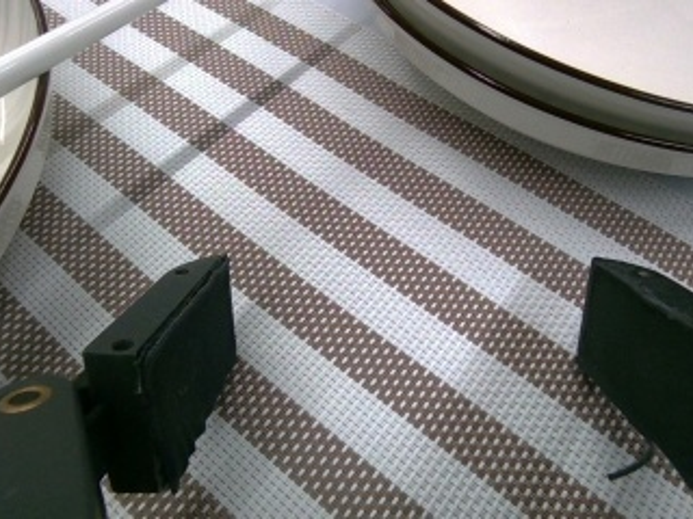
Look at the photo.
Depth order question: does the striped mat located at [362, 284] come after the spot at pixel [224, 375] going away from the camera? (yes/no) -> yes
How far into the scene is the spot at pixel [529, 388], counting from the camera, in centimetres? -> 9.7 cm
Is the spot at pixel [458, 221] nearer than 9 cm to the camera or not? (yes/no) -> no
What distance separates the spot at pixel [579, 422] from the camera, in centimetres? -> 9.4 cm
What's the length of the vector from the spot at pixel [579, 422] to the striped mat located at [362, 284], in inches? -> 2.1 in
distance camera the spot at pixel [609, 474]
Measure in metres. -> 0.089 m
